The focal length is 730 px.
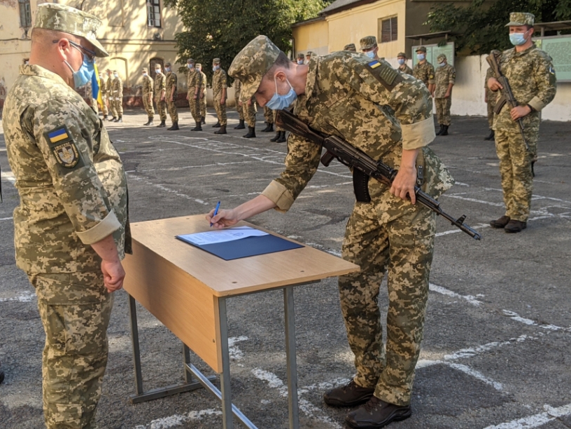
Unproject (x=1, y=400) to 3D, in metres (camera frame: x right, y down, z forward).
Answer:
(-1.59, 1.04, 4.11)

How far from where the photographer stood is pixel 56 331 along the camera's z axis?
310cm

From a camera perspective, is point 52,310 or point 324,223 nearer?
point 52,310

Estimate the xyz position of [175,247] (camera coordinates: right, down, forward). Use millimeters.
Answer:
(-503, 153, 3369)

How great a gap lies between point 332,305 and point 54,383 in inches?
108

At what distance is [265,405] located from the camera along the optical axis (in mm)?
3923

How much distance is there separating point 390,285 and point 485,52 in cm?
2243

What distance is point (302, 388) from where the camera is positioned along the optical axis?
4095 mm

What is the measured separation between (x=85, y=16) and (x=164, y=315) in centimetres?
138

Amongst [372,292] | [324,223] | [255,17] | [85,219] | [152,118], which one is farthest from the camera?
[255,17]

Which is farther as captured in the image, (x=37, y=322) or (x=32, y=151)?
(x=37, y=322)

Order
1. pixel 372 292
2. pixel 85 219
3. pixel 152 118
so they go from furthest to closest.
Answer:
pixel 152 118
pixel 372 292
pixel 85 219

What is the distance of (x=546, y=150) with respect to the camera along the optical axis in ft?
47.7

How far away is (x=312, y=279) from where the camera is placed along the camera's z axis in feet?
9.22

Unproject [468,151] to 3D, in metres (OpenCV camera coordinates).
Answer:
(3.77, -1.29, 14.99)

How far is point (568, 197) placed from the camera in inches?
373

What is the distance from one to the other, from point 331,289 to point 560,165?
798 centimetres

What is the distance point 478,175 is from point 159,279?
9.14 m

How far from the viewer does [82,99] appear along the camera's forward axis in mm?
3163

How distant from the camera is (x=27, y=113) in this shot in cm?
289

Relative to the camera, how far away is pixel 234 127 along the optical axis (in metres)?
24.4

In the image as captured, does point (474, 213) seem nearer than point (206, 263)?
No

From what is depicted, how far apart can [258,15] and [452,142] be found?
67.5 feet
